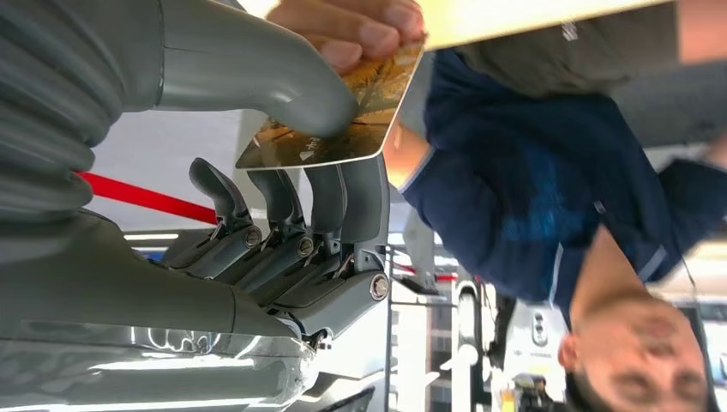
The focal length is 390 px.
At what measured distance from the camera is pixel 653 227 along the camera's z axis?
1.879 ft

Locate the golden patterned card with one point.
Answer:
[375,106]

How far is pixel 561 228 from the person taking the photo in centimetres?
58.3

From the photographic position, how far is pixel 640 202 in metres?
0.576
